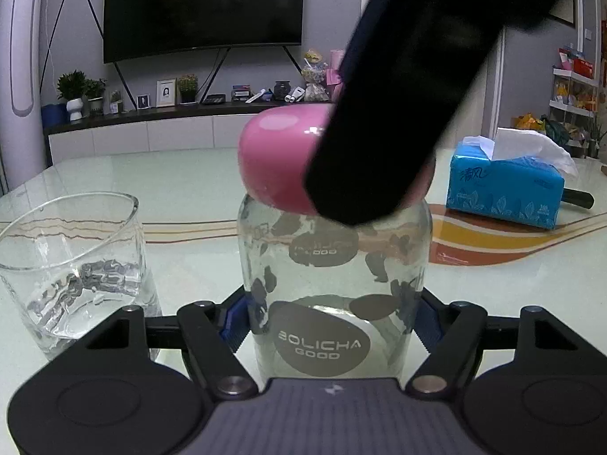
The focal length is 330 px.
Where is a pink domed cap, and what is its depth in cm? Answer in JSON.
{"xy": [276, 144], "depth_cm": 7.4}
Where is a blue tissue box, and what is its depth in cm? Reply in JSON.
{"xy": [521, 190], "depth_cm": 28.7}
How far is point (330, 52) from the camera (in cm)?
195.4
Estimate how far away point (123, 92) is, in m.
1.829
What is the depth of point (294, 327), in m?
0.093
